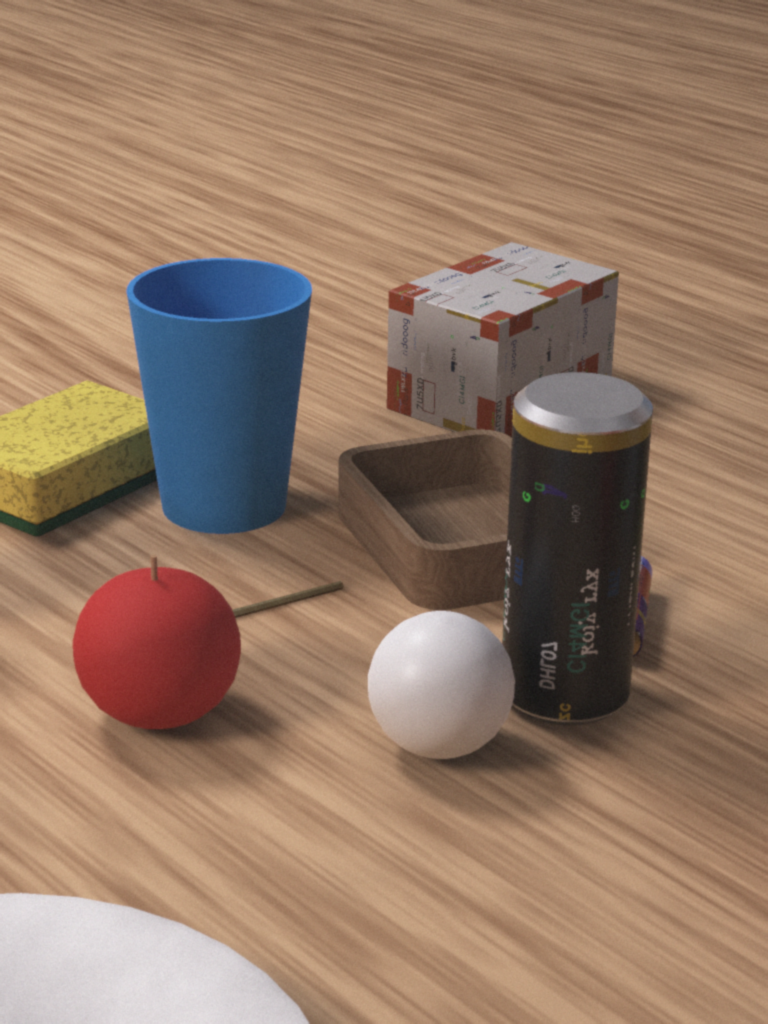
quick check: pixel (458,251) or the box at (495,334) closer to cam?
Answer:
the box at (495,334)
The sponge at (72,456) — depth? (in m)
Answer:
0.960 meters
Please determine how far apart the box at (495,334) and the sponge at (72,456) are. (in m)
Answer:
0.225 meters
